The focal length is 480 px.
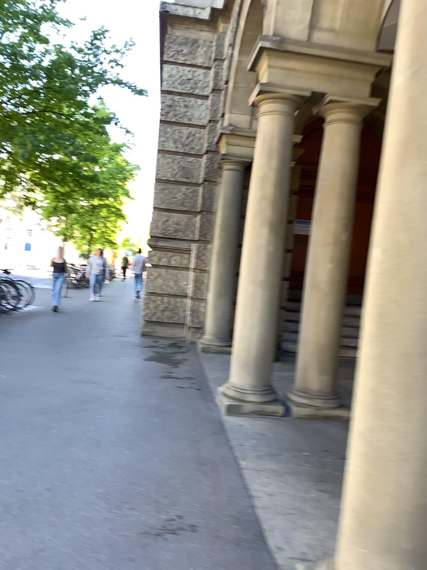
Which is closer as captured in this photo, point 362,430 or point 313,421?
point 362,430

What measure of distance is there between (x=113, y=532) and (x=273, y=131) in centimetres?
365

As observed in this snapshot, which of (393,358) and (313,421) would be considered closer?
(393,358)

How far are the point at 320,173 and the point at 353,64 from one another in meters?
1.07

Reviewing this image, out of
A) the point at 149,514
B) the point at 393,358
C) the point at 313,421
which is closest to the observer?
the point at 393,358

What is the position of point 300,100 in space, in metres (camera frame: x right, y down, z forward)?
(0.85, -1.81, 4.72)

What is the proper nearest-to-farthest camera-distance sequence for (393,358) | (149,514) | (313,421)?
(393,358) < (149,514) < (313,421)

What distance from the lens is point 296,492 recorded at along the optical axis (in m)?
3.05

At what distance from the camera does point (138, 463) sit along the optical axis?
3324mm

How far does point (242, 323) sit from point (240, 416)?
0.90 metres

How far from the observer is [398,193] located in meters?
1.71

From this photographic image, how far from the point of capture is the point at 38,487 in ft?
9.52

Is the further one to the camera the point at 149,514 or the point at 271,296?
the point at 271,296

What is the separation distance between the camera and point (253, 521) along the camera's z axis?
2.69 meters

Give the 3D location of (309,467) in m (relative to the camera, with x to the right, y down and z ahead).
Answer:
(0.68, 1.33, 3.43)

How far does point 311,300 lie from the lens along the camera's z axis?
15.6ft

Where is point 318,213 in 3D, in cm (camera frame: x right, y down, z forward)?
(102, -68, 468)

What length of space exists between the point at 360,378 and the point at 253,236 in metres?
2.90

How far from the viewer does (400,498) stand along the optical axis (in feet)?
5.51

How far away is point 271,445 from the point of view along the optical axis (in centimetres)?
382

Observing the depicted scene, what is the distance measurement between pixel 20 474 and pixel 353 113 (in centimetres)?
424

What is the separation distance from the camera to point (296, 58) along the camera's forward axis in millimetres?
4504

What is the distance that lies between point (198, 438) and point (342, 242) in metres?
2.34
